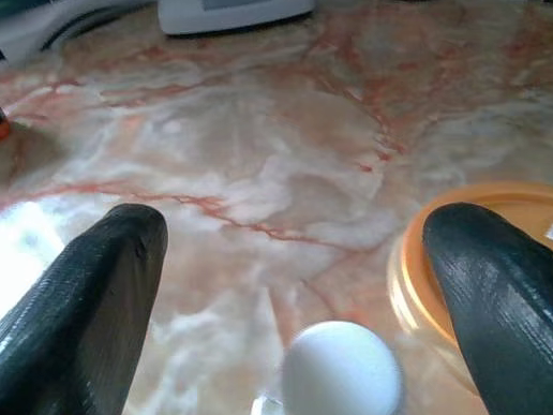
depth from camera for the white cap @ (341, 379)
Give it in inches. Around 4.0 in.
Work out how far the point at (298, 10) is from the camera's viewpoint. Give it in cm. Around 59.1 cm.
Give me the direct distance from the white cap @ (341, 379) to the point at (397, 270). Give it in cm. Around 12.4 cm.
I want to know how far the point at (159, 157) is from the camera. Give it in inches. Around 15.6 in.
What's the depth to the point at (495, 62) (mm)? Around 461 mm.
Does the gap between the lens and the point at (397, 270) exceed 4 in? Yes.
